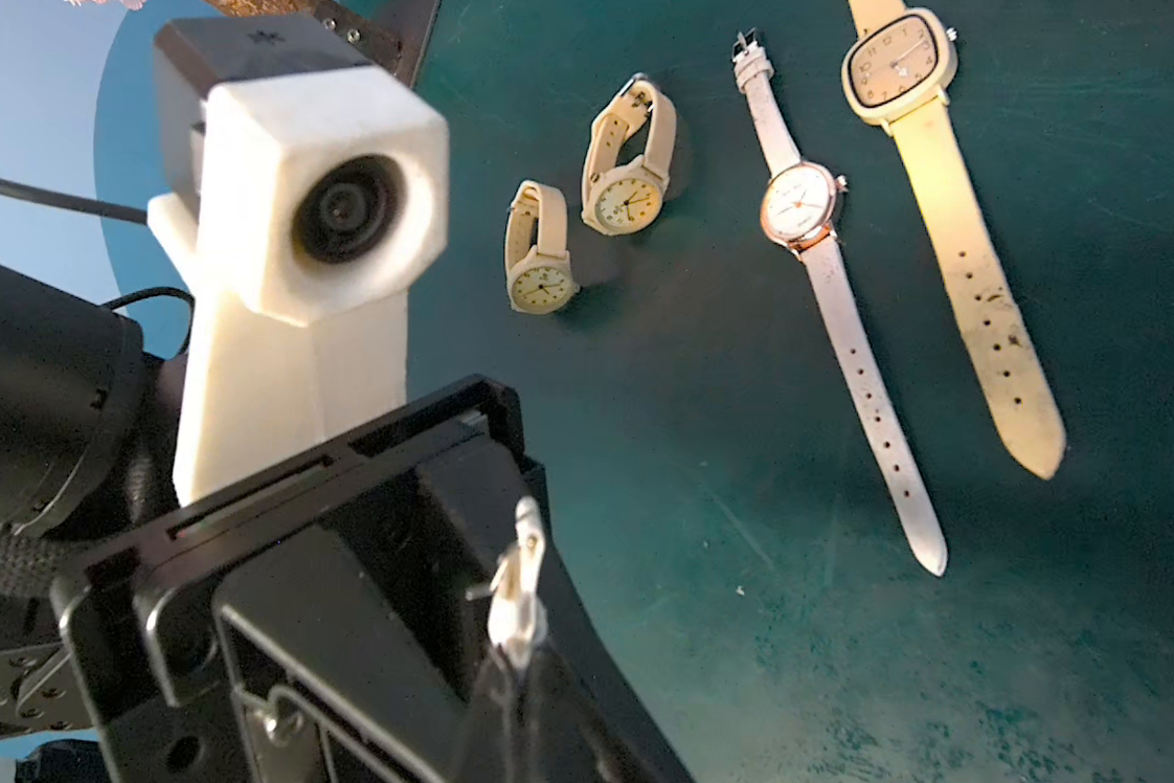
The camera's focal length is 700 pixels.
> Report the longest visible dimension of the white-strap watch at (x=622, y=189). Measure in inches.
3.0 inches
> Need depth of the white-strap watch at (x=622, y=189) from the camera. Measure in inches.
12.3 inches
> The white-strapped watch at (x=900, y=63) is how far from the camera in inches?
9.7 inches
